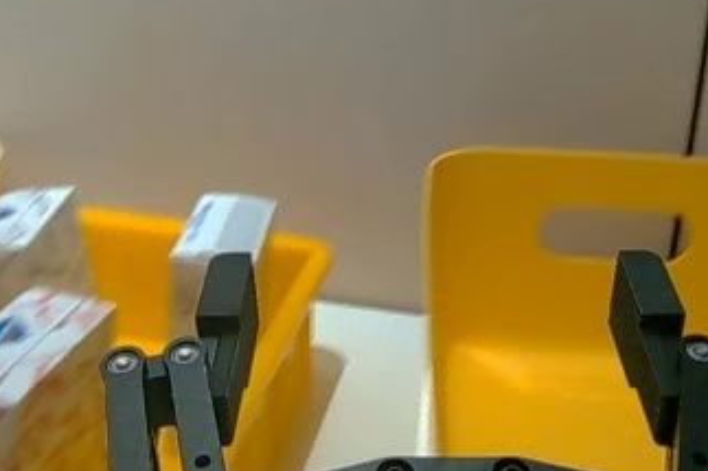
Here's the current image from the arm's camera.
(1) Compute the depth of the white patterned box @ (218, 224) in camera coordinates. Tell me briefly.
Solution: Roughly 37.2 cm from the viewpoint.
